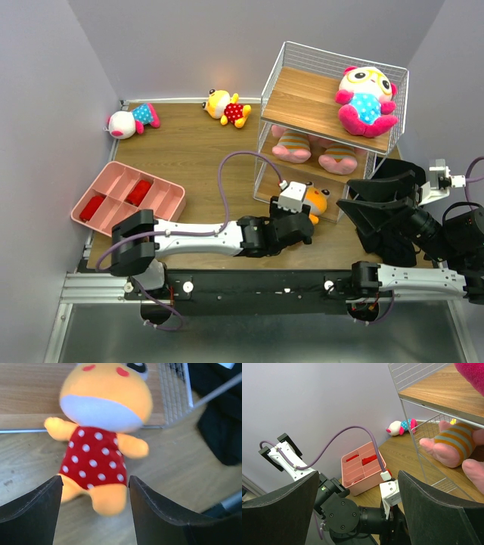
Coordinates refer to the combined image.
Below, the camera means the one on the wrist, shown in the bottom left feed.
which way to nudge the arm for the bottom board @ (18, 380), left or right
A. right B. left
B. left
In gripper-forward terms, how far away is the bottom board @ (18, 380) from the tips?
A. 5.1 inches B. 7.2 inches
B. 7.2 inches
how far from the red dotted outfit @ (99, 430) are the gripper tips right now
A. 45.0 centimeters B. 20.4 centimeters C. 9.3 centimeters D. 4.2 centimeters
C. 9.3 centimeters
